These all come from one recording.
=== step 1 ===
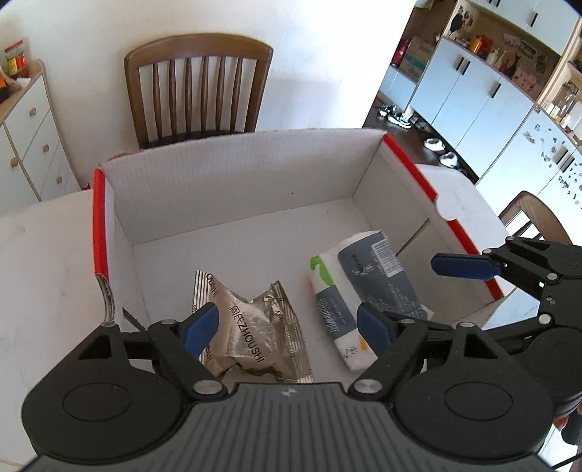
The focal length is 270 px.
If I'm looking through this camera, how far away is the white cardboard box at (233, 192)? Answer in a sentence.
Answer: The white cardboard box at (233, 192) sits about 25.2 centimetres away.
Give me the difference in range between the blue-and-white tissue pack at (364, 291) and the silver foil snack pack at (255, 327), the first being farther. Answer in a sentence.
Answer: That's about 4.1 centimetres.
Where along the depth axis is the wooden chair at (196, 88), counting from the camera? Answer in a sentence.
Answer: Its depth is about 76.4 centimetres.
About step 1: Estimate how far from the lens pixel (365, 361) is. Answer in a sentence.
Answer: It's about 21.2 centimetres away.
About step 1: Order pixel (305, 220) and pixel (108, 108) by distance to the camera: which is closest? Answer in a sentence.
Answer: I'd say pixel (305, 220).
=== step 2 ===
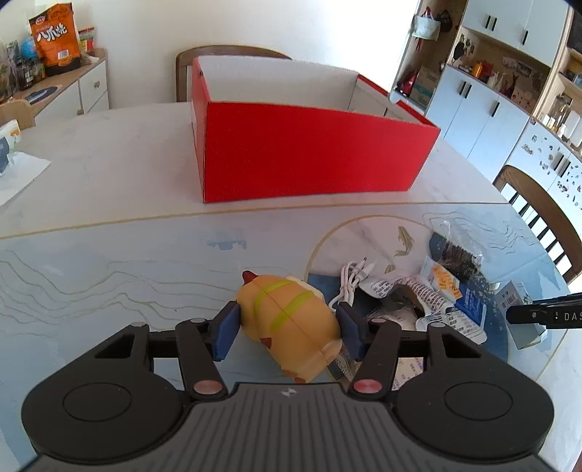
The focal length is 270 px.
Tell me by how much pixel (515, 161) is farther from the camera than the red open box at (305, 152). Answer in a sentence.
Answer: The gap is 118.2 centimetres.
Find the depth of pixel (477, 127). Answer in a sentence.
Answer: That's 170.0 centimetres.
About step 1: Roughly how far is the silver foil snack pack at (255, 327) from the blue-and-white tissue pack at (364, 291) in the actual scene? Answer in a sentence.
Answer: It's about 10.1 centimetres.
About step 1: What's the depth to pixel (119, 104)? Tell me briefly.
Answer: Around 69.3 centimetres.
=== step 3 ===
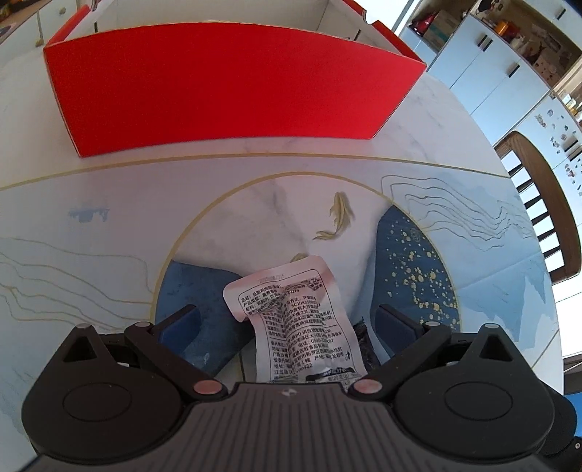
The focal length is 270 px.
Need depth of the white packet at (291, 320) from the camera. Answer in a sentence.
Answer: It's 14.3 centimetres away.
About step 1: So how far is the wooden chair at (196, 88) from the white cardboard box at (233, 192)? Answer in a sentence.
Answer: My estimate is 73.6 centimetres.
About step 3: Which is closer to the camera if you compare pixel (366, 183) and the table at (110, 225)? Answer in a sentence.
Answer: I'd say the table at (110, 225).
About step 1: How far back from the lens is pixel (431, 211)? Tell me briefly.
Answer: Roughly 23.5 centimetres from the viewpoint.
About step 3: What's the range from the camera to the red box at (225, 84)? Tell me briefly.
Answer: 15.6 centimetres, roughly.
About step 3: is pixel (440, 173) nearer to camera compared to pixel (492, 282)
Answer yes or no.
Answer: No
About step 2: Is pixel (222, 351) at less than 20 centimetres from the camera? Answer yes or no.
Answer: Yes
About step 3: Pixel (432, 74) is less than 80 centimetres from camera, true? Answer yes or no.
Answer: No
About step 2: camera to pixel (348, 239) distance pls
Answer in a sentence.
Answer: The camera is 27.0 centimetres from pixel (348, 239).
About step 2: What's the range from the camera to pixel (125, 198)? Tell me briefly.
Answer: Estimated at 24.9 centimetres.
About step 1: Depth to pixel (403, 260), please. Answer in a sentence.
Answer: It's about 28.8 centimetres away.
